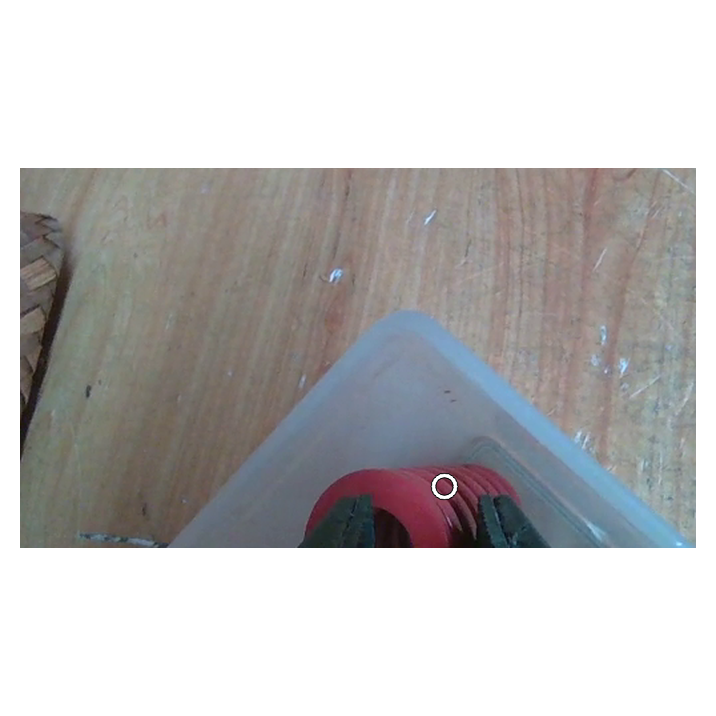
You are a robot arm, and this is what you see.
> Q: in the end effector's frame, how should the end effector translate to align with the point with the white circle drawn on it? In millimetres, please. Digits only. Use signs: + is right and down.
[+4, -7]
